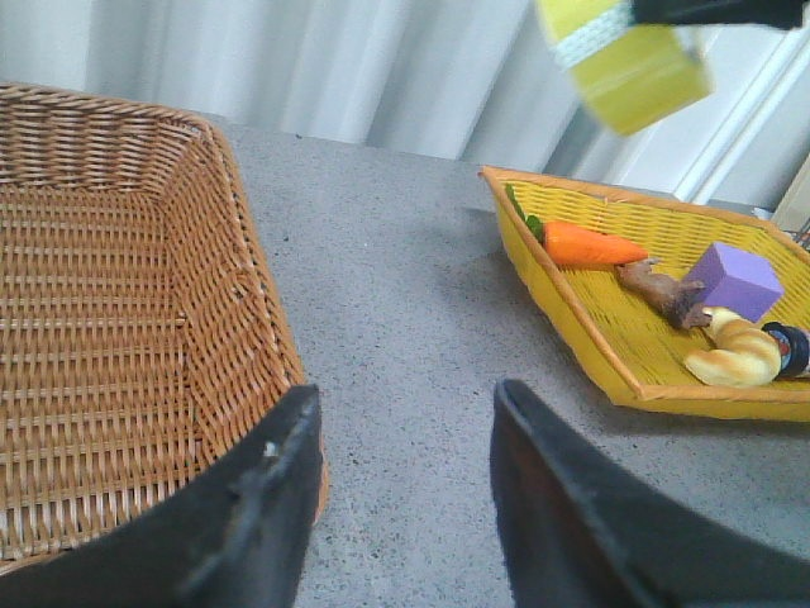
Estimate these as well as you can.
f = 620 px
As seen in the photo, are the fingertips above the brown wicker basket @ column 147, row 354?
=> No.
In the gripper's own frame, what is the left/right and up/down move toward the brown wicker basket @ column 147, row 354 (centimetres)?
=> It's 13.7 cm to the left and 8.6 cm down in the gripper's frame.
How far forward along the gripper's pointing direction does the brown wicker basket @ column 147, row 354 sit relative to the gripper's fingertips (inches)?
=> I'd say 8.2 in.
